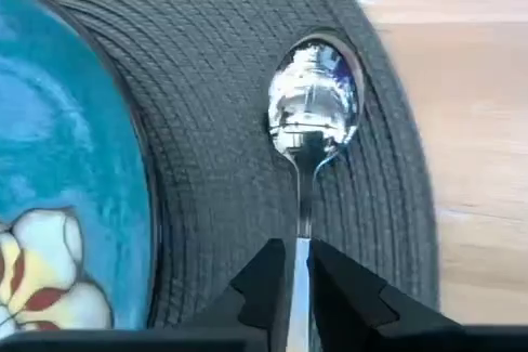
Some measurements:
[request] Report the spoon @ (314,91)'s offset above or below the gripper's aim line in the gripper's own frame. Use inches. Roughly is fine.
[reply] Up: 2 inches.
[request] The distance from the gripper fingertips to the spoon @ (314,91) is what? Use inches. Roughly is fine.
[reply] 2 inches.
